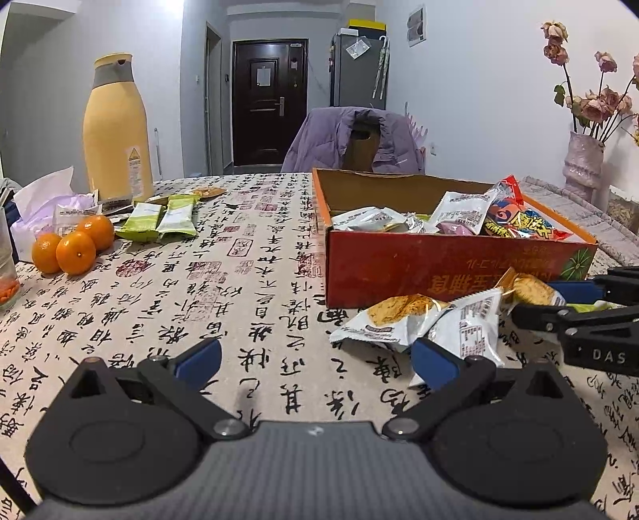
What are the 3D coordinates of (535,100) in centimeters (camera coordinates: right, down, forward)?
(88.5, -67.4, 82.3)

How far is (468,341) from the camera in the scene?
6.26 inches

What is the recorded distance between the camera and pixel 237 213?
438 mm

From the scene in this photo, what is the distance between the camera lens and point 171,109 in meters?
2.147

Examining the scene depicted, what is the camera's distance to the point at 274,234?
1.214 feet

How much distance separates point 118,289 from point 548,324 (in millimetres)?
359

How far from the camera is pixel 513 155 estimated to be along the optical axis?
105.0 centimetres

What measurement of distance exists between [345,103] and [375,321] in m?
3.051

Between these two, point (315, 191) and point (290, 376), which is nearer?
point (290, 376)

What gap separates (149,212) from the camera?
384mm

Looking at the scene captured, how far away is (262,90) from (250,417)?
4789 mm

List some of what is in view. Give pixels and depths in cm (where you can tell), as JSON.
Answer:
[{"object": "vase", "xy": [583, 163]}, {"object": "tall yellow bottle", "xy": [116, 131], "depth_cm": 39.9}, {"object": "packet", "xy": [527, 290], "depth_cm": 17.8}, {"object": "purple jacket", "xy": [323, 139], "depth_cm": 114.9}, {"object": "box", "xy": [439, 271], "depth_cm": 22.8}]

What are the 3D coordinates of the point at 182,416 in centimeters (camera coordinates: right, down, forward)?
(-3.4, 3.7, 6.3)

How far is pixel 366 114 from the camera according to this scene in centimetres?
110.9

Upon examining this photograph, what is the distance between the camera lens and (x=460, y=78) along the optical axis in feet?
4.418

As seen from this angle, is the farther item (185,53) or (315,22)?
(315,22)

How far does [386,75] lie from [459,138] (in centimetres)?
160.1

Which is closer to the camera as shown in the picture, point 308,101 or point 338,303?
point 338,303
